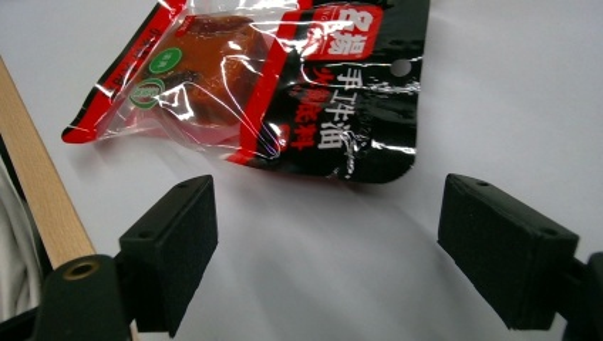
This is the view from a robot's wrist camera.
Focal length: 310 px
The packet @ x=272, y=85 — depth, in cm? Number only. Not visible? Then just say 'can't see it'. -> 13.8
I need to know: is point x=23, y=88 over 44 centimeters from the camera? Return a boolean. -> False
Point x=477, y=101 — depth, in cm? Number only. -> 13.8
